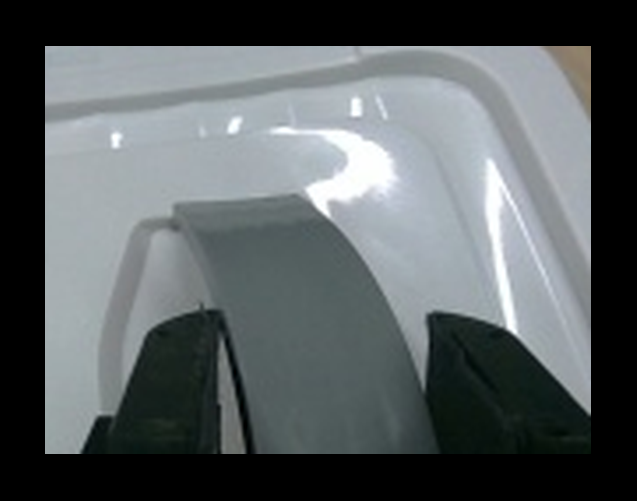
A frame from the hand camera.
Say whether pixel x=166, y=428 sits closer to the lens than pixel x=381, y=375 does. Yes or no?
Yes
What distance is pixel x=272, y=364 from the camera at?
~0.096 metres
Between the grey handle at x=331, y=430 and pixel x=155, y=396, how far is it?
~0.023 metres
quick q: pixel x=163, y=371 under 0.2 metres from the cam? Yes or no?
Yes
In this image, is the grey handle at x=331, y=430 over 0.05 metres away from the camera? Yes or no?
Yes
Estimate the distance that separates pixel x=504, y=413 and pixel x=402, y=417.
~0.017 metres
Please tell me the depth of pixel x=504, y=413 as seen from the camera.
~0.079 metres
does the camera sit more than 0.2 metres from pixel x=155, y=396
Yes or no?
No
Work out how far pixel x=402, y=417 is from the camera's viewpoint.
~0.094 metres
